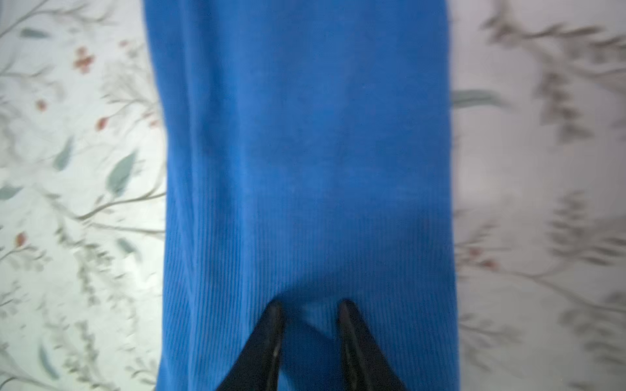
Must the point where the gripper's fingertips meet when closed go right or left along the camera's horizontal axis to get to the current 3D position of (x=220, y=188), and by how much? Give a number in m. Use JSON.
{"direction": "left", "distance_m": 0.042}

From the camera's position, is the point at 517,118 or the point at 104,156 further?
the point at 104,156

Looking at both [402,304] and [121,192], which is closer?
[402,304]

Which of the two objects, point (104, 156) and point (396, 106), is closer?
point (396, 106)

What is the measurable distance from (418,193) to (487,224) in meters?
0.029

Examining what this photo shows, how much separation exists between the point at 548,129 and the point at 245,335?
0.482ft

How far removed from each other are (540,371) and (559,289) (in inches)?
1.25

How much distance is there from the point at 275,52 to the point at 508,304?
0.137m

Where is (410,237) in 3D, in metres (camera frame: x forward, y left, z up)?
(0.093, -0.042, -0.019)

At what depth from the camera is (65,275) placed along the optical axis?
13.8 centimetres

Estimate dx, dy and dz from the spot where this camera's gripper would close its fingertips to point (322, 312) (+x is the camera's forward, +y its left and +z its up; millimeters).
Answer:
(2, -6, 0)

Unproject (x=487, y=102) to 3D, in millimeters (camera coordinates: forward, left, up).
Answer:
(85, -69, 32)

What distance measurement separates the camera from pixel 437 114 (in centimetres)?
8.9

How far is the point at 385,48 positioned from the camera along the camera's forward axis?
0.091m

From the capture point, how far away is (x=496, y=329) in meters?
0.088

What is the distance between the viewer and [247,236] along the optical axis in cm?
10.2

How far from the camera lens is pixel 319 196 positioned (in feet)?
0.320

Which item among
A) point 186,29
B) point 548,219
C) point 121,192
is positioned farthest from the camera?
point 121,192

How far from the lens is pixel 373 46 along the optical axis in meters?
0.092

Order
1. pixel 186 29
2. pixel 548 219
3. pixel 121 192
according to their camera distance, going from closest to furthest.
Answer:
pixel 548 219 < pixel 186 29 < pixel 121 192

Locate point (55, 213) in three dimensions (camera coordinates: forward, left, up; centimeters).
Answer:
(13.8, 16.2, -1.4)

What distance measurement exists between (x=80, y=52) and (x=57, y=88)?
26mm

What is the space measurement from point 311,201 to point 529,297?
0.093m

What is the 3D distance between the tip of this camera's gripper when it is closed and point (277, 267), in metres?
0.023

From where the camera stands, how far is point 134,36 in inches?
4.65

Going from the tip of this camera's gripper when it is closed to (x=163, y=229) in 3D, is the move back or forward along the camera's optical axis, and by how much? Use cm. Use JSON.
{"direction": "forward", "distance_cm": 2.5}

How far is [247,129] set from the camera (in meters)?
0.099
